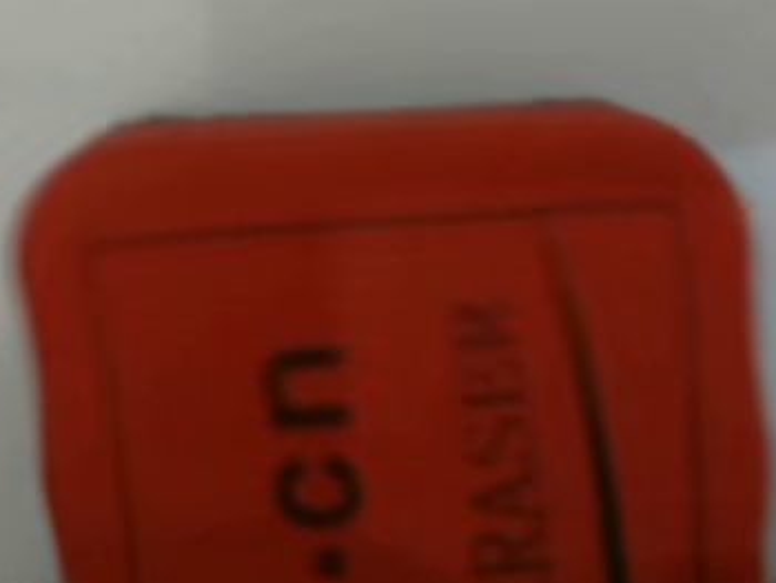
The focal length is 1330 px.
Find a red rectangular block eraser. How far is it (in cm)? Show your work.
Pixel: (406, 446)
Edges: (46, 479), (762, 474)
Size in the image = √((762 - 46)² + (479 - 474)²) = 716 px
True size ≈ 5.4 cm
Depth = focal length × true size / size in the image = 1330 × 5.4 / 716 = 10.0 cm
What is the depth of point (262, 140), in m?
0.10
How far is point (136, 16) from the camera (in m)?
0.11
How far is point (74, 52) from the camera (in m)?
0.11
